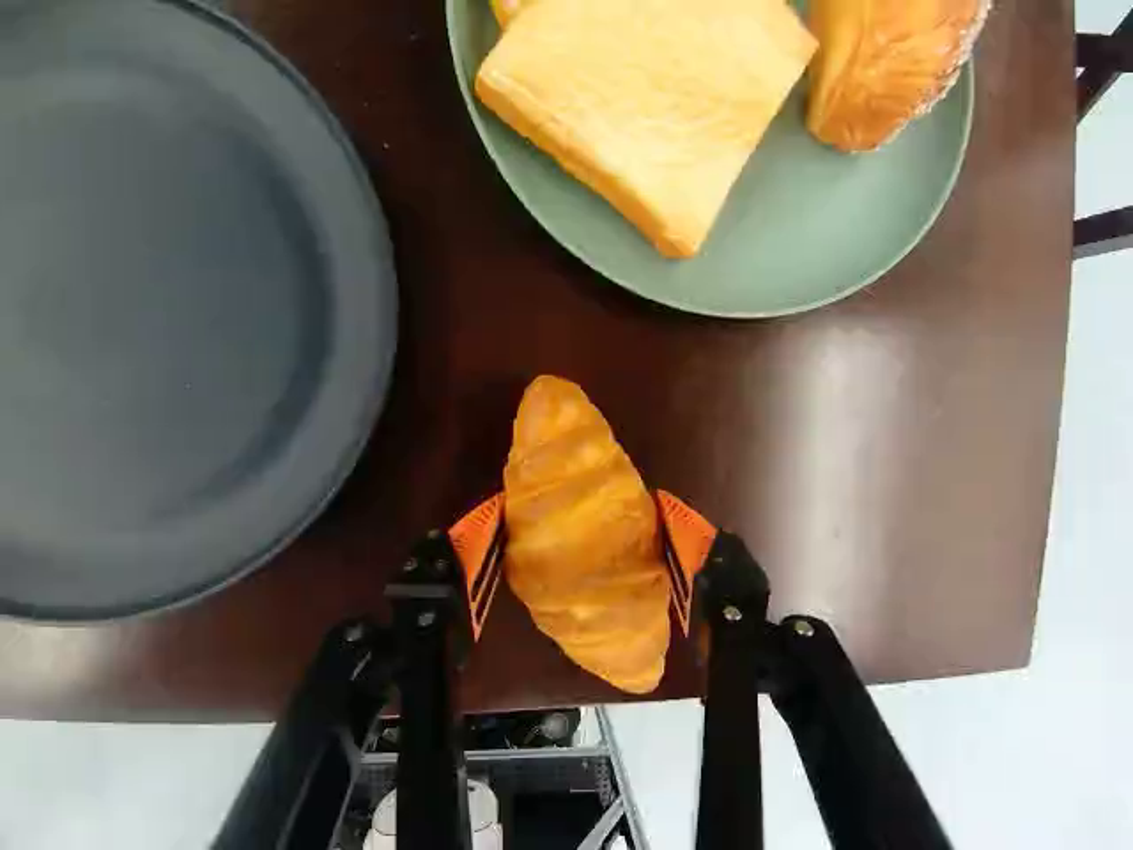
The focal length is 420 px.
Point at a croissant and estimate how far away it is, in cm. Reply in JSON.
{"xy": [585, 565], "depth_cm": 15.3}
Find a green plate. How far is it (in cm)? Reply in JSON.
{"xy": [816, 222], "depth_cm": 21.0}
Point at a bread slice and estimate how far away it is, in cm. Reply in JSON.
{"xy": [650, 96], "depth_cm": 16.9}
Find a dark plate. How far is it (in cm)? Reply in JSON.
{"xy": [199, 293], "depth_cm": 17.0}
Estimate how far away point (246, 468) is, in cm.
17.5
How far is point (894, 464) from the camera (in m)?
0.232
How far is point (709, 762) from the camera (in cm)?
8.8
